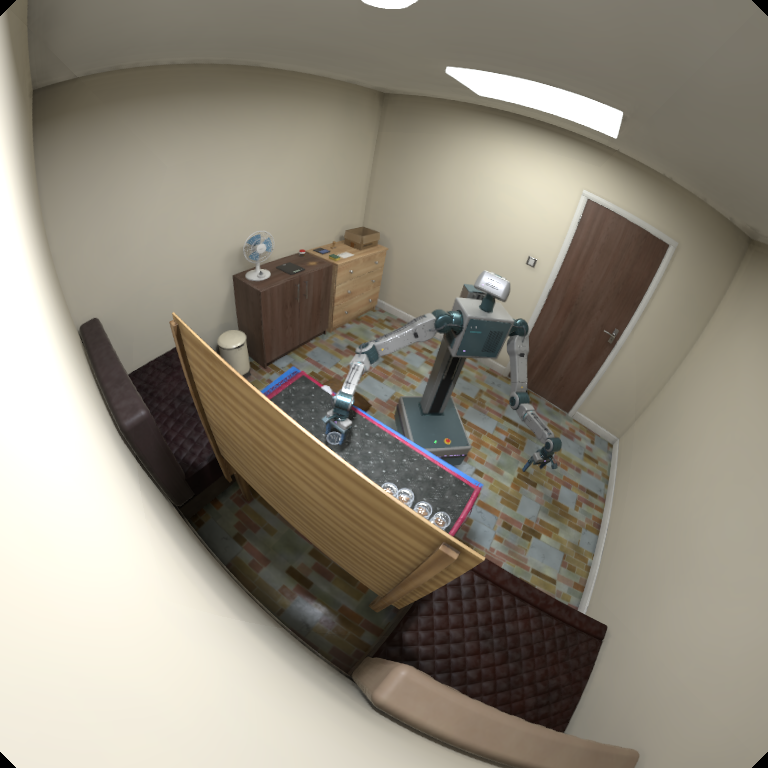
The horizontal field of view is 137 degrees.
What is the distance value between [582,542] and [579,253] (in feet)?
7.724

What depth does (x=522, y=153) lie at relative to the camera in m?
2.025

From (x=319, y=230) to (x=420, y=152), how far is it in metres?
1.274

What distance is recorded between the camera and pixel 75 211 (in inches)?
40.28

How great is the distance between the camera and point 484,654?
3.493 feet

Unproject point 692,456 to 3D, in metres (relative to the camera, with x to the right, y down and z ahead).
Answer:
(1.973, 0.464, 1.334)

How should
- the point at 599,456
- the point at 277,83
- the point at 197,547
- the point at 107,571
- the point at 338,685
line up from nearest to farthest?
the point at 107,571, the point at 338,685, the point at 197,547, the point at 277,83, the point at 599,456

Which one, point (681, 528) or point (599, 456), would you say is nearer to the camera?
point (681, 528)

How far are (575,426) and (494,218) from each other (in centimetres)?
220.0

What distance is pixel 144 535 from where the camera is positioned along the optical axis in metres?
0.358

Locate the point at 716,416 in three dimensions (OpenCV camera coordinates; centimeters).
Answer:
(209.1, 20.4, 122.7)

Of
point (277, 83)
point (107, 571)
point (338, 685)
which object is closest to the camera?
point (107, 571)

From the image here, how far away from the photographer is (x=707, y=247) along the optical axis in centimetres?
142.3

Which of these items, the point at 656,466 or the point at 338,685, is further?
the point at 656,466

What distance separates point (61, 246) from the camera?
105.2 cm

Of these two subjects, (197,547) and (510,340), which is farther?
(510,340)

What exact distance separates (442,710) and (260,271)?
276.9 cm

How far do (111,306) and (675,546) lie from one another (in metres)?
3.735

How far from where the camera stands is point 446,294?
3.224 meters

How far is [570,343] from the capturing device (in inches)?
104.48

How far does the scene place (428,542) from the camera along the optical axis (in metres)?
0.579

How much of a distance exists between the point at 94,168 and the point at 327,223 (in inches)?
88.63

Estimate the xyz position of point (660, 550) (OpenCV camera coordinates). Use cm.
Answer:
(159.3, 95.9, 117.6)
